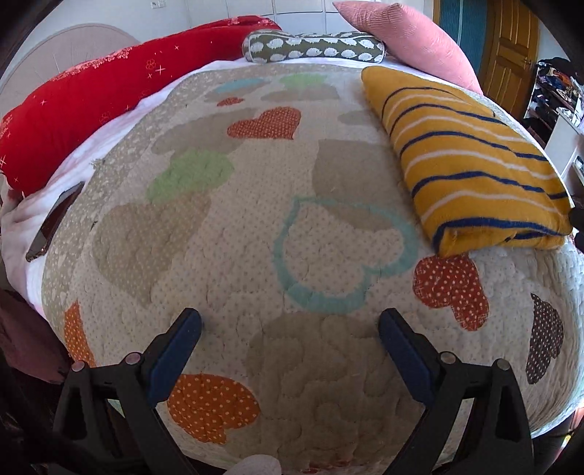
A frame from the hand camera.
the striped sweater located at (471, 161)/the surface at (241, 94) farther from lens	the surface at (241, 94)
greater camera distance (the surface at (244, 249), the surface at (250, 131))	the surface at (250, 131)
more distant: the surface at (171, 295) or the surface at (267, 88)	the surface at (267, 88)
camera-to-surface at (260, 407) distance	3.7 inches
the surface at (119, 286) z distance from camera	5.1 inches
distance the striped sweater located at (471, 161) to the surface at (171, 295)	8.8 inches
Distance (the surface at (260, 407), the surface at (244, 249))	3.7 inches
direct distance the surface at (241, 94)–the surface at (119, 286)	13.6 inches
